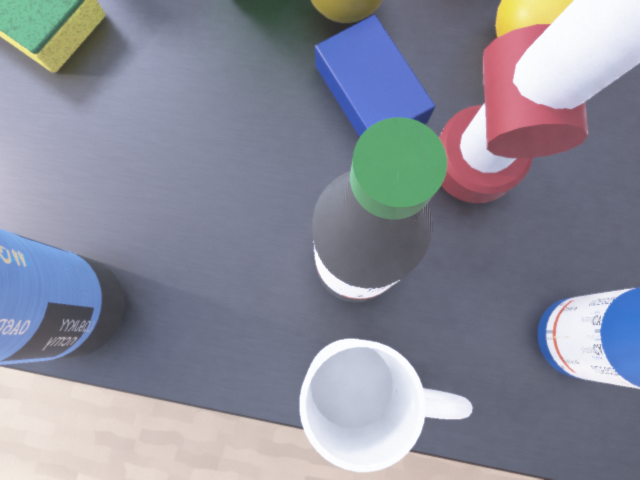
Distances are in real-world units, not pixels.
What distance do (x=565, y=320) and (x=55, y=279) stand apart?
12.61 inches

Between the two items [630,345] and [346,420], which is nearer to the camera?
[630,345]

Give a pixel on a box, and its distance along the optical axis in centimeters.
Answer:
(371, 76), 38.2 centimeters

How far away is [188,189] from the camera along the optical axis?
1.310 feet

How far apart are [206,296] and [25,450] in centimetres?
84.9

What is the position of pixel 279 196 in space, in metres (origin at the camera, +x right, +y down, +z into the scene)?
(-0.032, -0.034, 0.398)

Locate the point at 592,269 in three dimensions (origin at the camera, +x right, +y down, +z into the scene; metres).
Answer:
(0.208, 0.023, 0.385)

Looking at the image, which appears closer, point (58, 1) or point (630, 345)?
point (630, 345)

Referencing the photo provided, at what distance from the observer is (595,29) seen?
209 millimetres

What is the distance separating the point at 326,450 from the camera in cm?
26.2

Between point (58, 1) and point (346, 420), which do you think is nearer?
point (346, 420)

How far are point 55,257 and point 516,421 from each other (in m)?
0.33

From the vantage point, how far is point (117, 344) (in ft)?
1.24

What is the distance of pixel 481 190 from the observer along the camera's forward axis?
1.193ft

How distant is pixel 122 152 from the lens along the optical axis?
0.41 metres

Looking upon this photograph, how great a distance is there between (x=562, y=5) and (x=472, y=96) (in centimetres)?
8.8

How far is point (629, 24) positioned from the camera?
0.644 ft

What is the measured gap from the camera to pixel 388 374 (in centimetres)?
36.8
